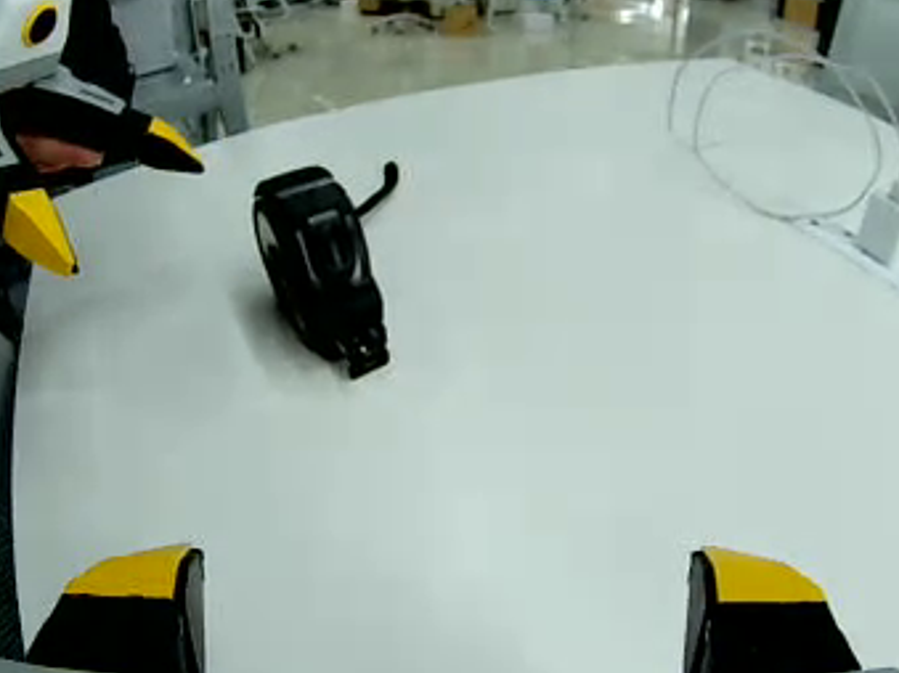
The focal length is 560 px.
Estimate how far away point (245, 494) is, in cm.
21.9
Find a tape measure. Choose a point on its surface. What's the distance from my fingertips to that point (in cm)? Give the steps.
Where the fingertips would meet: pixel (465, 533), depth: about 12.5 cm
Tape measure: pixel (322, 263), depth: about 26.7 cm
Ahead = object depth - fingertip depth = 26.7 - 12.5 = 14.2 cm
Right of the fingertips: about -6.5 cm
Down from the fingertips: about -6.9 cm
Distance = sqrt(ahead^2 + right^2 + down^2) = sqrt(14.2^2 + (-6.5)^2 + (-6.9)^2) = 17.1 cm
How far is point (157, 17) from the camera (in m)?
1.007
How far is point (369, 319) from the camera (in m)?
0.282
